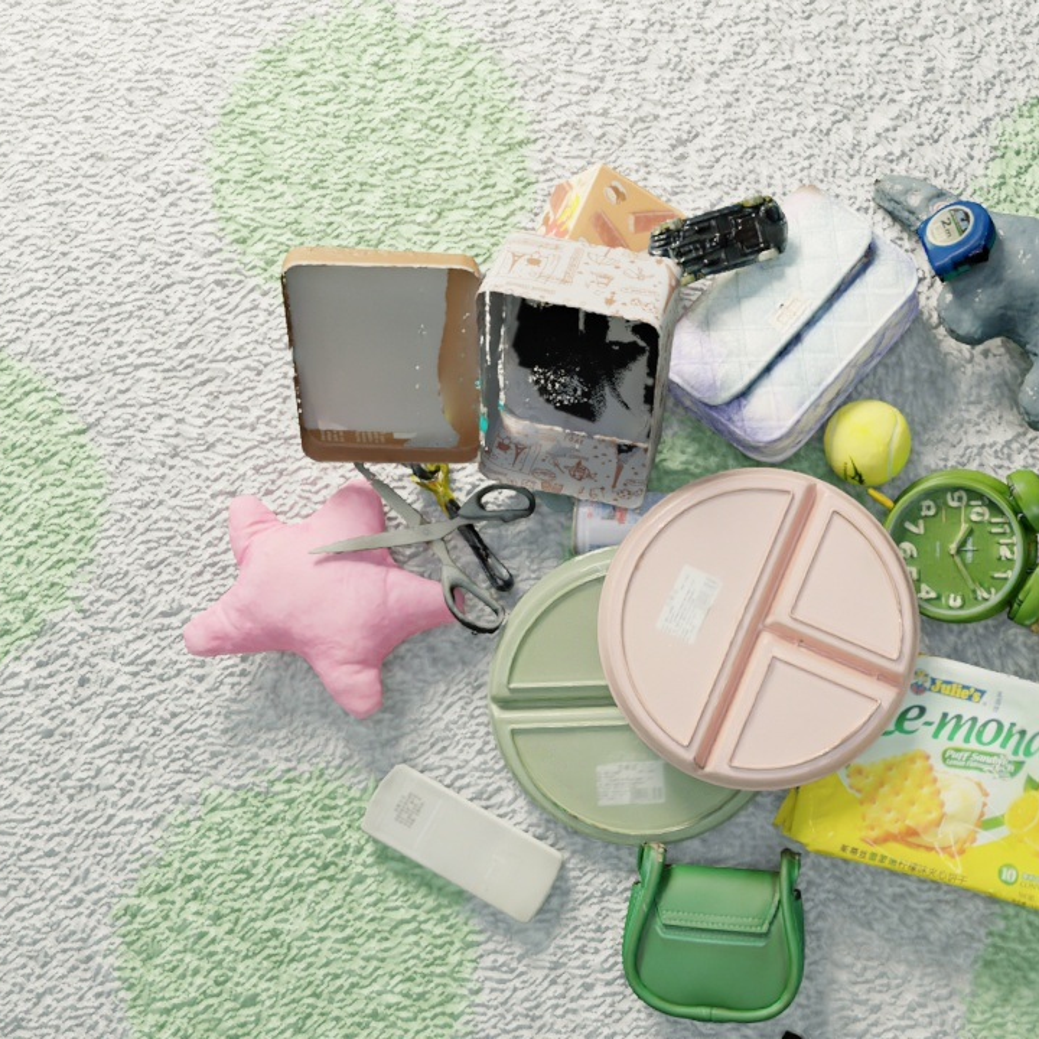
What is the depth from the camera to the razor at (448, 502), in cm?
101.9
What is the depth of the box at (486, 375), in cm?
93.6
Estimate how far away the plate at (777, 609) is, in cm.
93.1
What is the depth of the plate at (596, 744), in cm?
97.1
